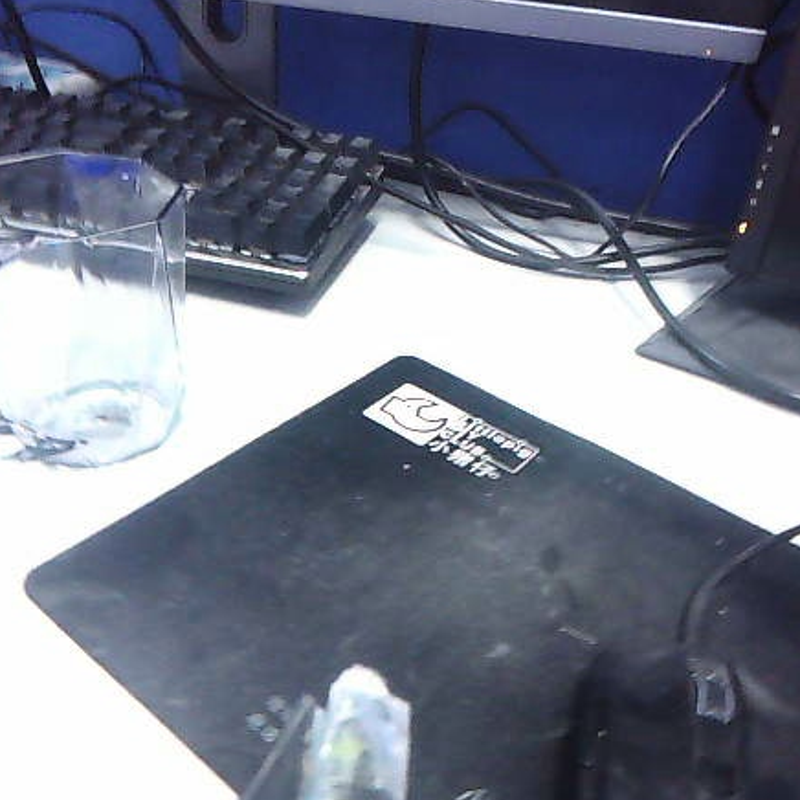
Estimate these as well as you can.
The estimated depth of the black keyboard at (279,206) from the camera is 44.8 centimetres.
Relative to the gripper, the black keyboard is on the left.
